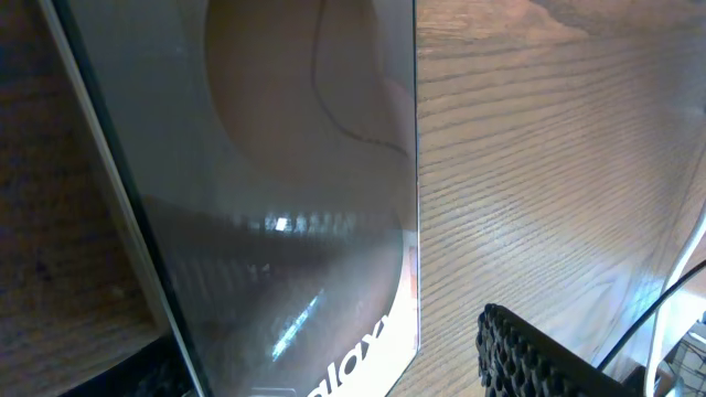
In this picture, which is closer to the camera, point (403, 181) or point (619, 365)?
point (403, 181)

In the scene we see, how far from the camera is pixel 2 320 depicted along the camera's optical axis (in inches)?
2.69

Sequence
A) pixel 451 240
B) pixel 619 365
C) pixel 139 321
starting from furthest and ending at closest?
pixel 619 365 > pixel 451 240 > pixel 139 321

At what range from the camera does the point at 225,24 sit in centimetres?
6.9

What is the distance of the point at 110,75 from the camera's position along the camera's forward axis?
2.39 inches

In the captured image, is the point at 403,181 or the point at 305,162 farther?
the point at 403,181

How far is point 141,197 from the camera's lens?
0.219 feet

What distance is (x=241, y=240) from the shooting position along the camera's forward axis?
7.9 centimetres

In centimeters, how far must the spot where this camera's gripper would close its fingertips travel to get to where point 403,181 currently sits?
4.4

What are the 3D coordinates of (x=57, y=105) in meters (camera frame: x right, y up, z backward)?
(-0.053, 0.017, -0.063)

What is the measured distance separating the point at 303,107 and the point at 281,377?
0.068 m

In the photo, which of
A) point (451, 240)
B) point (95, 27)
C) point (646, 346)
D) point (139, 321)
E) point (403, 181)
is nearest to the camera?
point (95, 27)

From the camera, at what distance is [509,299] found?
186mm

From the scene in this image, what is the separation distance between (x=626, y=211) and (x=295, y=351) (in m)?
0.255

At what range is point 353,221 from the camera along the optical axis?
98mm

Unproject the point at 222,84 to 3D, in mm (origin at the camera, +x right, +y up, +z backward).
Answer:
(-27, 23, -72)

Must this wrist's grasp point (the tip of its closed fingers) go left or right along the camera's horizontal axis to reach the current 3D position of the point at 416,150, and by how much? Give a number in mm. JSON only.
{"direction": "right", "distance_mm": 20}

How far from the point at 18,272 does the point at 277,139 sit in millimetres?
56

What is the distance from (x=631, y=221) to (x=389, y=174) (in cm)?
24.5

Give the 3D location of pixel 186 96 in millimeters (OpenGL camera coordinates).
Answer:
(-32, 20, -68)

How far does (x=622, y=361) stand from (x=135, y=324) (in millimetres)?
456

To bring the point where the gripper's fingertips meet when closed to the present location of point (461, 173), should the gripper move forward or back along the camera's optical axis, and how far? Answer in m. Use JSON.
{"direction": "forward", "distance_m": 0.037}

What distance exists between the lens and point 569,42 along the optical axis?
146 millimetres

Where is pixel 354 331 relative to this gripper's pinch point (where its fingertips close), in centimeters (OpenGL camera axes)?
(0.1, -0.6, -1.1)

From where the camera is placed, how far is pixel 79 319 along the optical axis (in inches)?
2.98

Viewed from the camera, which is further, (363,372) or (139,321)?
(363,372)
